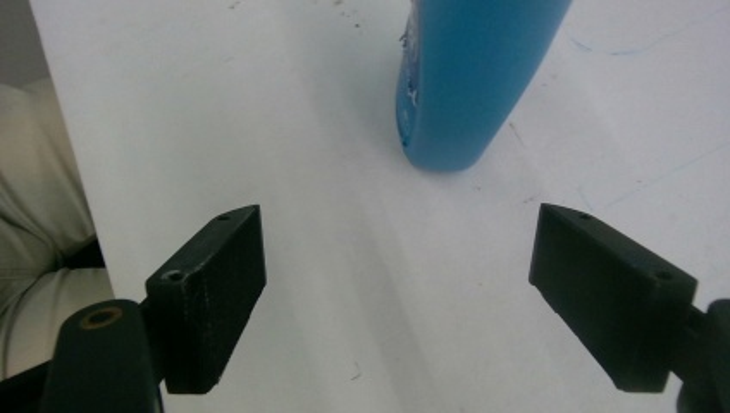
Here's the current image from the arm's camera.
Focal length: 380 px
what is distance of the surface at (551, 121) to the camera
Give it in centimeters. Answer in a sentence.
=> From where the picture was taken, the surface at (551, 121) is about 21.2 cm away.
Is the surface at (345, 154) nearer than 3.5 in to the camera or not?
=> no
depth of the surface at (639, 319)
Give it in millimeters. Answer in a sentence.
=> Along the camera's viewing axis, the surface at (639, 319) is 69 mm out.
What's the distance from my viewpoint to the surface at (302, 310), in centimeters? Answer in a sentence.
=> The camera sees the surface at (302, 310) at a depth of 19.0 cm.
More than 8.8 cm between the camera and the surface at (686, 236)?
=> yes
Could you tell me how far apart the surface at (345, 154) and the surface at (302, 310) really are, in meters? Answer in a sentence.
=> The actual distance between the surface at (345, 154) and the surface at (302, 310) is close to 0.087 m.
